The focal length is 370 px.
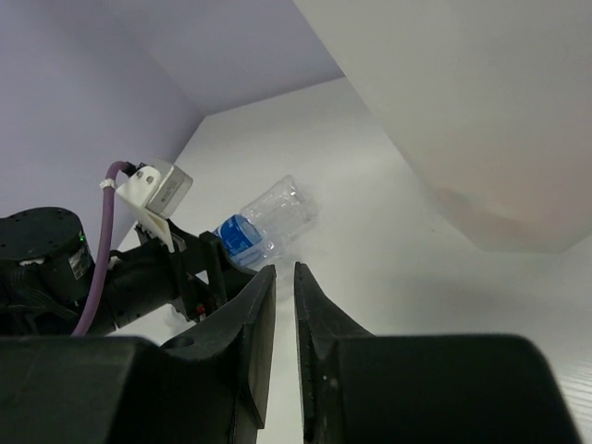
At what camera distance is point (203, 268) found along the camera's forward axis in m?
0.33

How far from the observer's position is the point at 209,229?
2.072 feet

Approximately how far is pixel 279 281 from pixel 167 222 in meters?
0.20

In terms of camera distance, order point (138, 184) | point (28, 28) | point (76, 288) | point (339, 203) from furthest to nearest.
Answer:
point (28, 28)
point (339, 203)
point (138, 184)
point (76, 288)

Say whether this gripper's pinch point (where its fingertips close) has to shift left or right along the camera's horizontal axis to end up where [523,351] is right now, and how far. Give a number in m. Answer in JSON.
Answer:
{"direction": "right", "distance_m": 0.025}

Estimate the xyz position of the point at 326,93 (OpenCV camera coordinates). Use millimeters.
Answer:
(54, -248, 691)

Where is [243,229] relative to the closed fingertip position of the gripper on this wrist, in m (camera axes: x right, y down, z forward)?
(-0.067, -0.012, 0.338)

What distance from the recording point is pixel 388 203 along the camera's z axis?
1.470 feet

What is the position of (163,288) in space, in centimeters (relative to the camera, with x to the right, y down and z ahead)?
(-12.0, 5.6, 32.4)

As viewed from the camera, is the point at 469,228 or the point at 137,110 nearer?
the point at 469,228

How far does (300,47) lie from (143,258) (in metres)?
0.54

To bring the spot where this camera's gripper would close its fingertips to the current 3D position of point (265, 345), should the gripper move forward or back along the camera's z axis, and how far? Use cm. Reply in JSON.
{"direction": "back", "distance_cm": 3.6}

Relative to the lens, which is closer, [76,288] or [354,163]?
[76,288]

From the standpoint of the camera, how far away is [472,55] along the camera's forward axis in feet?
0.54

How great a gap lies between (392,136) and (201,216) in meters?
0.49

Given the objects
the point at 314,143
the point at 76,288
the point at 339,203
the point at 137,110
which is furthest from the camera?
the point at 137,110

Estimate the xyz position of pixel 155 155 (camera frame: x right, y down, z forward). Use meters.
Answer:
(-0.348, -0.169, 0.894)

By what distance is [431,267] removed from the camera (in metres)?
0.37

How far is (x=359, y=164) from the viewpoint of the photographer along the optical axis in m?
0.52

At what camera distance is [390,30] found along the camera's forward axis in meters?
0.17

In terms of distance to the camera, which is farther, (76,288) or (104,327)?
(104,327)

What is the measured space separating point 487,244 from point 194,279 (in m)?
0.27

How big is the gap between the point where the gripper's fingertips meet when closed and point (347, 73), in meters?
0.13

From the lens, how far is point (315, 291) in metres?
0.11

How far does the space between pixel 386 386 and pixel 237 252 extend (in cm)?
46.6

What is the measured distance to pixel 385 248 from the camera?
0.41 m

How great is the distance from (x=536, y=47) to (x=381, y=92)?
0.08 metres
